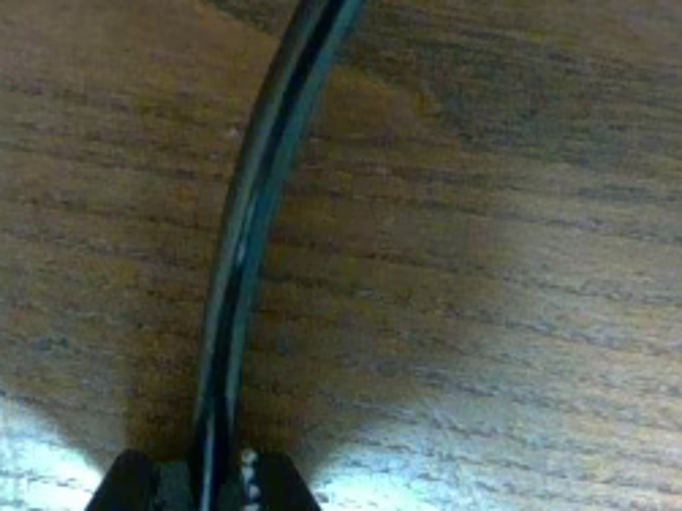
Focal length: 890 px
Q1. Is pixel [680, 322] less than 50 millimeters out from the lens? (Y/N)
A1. N

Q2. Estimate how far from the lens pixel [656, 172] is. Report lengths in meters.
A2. 0.087 meters

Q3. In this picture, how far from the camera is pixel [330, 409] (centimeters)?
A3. 9.4 centimeters

